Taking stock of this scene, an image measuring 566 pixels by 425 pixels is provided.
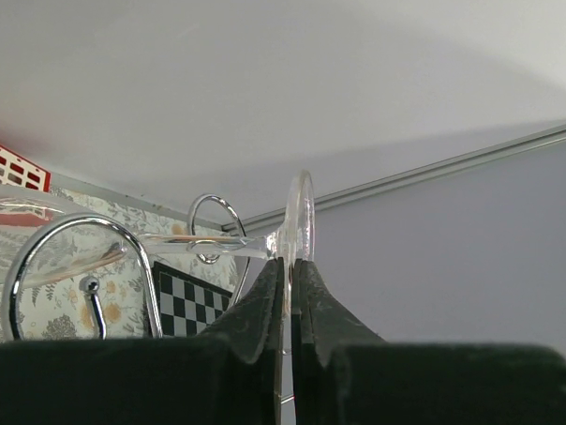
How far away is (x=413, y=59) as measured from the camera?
488mm

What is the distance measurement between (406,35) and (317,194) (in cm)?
55.6

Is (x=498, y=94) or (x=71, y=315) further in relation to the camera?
(x=498, y=94)

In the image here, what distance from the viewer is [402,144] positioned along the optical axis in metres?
0.762

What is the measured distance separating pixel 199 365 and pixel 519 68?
0.676 metres

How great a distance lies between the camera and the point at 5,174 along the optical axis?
458mm

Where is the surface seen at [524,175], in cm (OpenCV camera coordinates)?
(54.7, -8.3, 88.7)

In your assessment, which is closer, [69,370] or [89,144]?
[69,370]

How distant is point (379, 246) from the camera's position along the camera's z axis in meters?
0.969

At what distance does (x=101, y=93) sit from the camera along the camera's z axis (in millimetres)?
431

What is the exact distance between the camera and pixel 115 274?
0.627 meters

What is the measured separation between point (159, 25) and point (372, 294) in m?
0.771

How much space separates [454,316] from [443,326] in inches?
1.30

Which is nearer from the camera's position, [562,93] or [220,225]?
[562,93]

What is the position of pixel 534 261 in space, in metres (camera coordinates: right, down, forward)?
(0.551, 0.107, 0.854)

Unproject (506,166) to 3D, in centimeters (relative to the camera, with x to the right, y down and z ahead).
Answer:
(51.4, -10.5, 90.2)

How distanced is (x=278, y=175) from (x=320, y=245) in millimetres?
311

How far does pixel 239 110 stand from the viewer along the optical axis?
518 millimetres

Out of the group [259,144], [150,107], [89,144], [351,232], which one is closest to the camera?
[150,107]

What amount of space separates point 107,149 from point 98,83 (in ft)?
0.477

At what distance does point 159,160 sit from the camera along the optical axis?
60.8cm

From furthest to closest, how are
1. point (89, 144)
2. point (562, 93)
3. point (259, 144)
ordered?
1. point (562, 93)
2. point (259, 144)
3. point (89, 144)

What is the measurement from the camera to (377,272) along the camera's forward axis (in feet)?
3.155
